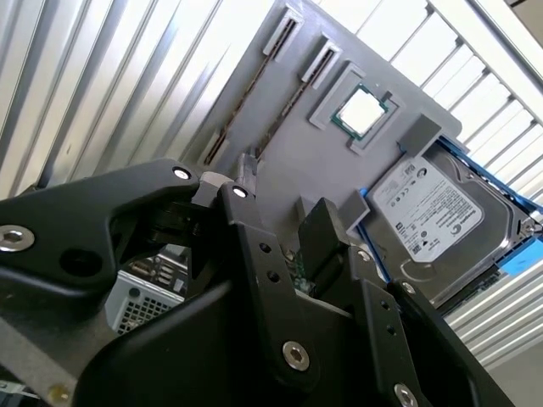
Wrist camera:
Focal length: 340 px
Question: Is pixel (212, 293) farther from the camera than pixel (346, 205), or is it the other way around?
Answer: pixel (346, 205)

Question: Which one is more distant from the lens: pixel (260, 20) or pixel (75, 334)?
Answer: pixel (260, 20)

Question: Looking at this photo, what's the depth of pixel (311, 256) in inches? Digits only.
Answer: 5.4

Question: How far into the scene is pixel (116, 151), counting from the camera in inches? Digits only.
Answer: 12.4

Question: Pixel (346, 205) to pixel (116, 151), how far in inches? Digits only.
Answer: 9.0

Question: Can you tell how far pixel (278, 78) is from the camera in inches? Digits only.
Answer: 11.0

